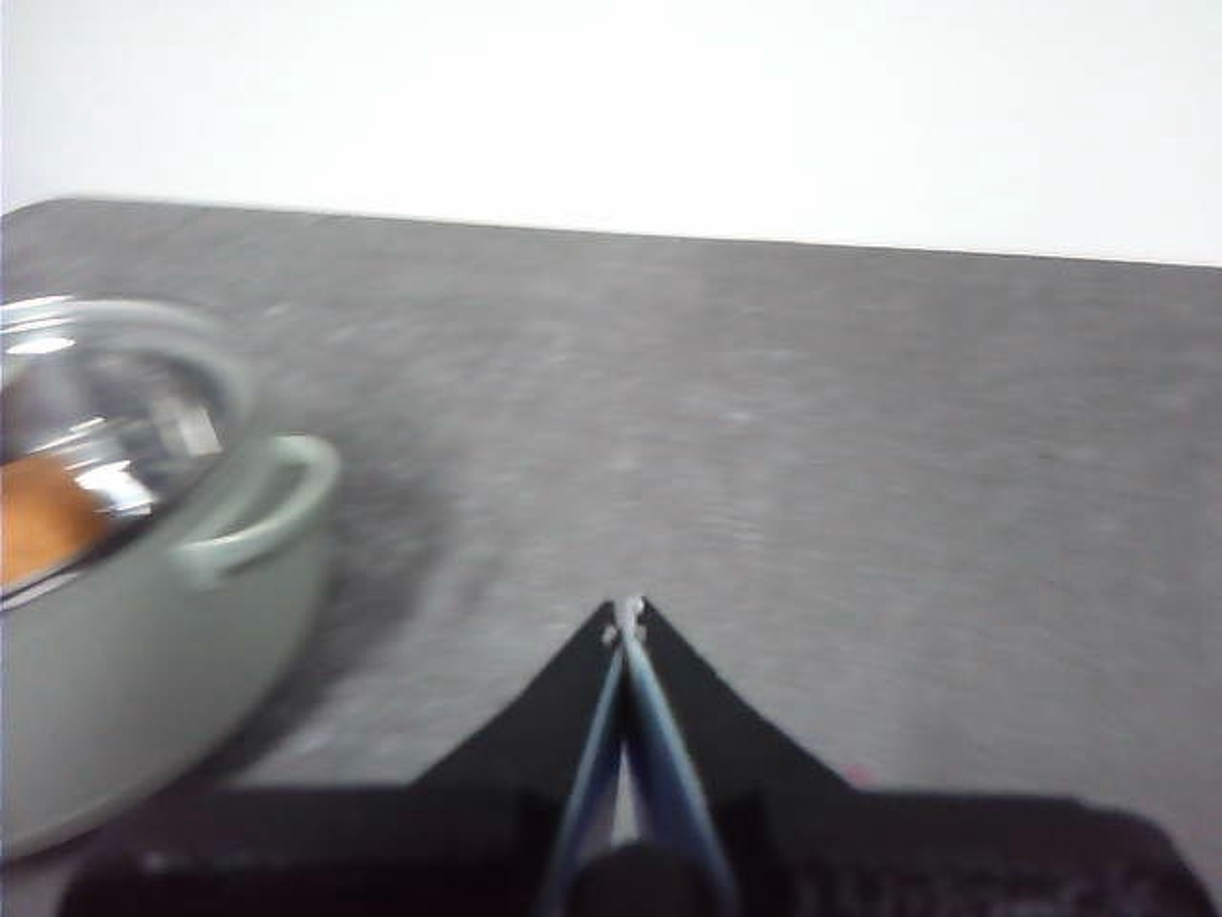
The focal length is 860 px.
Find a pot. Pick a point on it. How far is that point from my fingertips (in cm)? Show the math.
Where the fingertips would meet: at (625, 622), depth ≈ 13.4 cm
Pot: at (134, 612), depth ≈ 31.3 cm
Forward = object depth − fingertip depth = 31.3 − 13.4 = 17.9 cm
Right of the fingertips ≈ -17.8 cm
Down from the fingertips ≈ 3.1 cm
Straight-line distance = √(forward² + right² + down²) = √(17.9² + (-17.8)² + 3.1²) = 25.4 cm
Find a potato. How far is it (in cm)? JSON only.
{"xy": [42, 522], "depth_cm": 36.7}
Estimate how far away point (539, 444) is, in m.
0.561
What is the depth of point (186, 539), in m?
0.322
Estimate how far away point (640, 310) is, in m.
0.693
